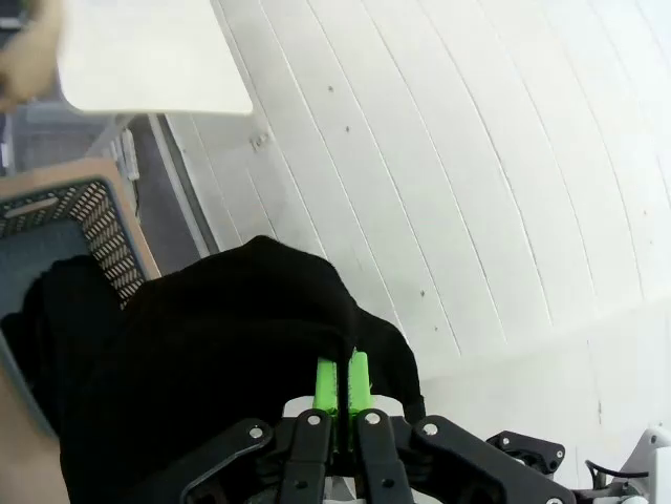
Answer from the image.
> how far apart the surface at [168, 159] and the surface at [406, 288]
approx. 1.35 meters
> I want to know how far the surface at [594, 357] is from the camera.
approx. 1.21 meters
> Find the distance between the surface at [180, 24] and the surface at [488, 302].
approx. 1.40 meters
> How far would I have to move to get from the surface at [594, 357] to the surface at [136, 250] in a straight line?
approx. 1.55 meters
